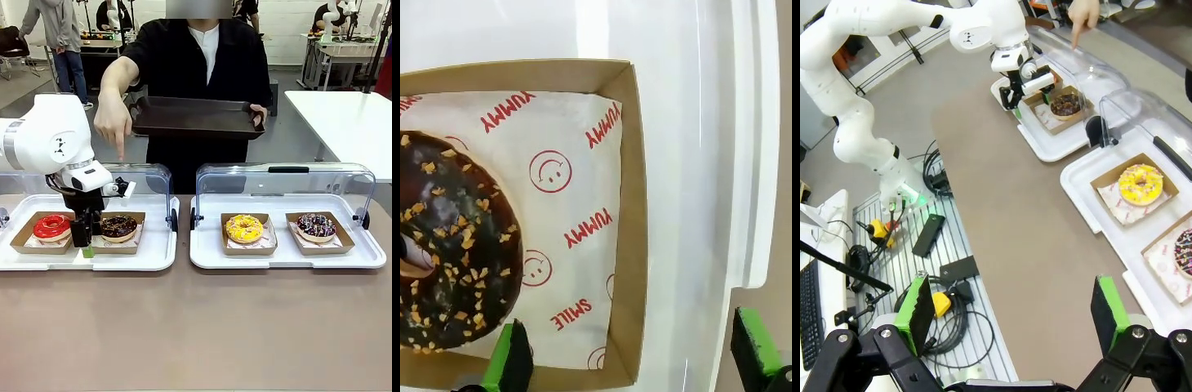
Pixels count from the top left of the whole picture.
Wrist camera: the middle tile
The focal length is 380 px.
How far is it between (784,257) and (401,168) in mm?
186

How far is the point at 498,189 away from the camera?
0.443 ft

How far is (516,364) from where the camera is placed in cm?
12.3

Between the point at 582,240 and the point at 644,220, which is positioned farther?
the point at 582,240

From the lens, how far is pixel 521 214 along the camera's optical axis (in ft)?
0.525

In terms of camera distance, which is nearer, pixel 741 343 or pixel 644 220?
pixel 741 343

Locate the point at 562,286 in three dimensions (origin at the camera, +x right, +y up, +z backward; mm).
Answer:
(-16, -42, -170)

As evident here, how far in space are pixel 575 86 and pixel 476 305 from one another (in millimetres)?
94

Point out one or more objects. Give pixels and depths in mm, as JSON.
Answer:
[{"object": "chocolate nut-topped donut", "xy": [415, 240], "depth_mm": 129}]

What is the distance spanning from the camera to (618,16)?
142 mm

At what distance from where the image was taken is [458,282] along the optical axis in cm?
13.2

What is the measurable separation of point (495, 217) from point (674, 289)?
93 millimetres

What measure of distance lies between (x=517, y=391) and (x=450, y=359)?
69 mm

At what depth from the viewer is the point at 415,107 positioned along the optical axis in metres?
0.144

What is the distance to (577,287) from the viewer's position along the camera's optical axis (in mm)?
170

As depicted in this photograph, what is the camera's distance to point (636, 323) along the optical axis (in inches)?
6.16

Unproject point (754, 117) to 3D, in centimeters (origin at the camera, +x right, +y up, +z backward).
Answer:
(6.3, 3.2, -14.0)

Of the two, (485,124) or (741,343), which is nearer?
(741,343)
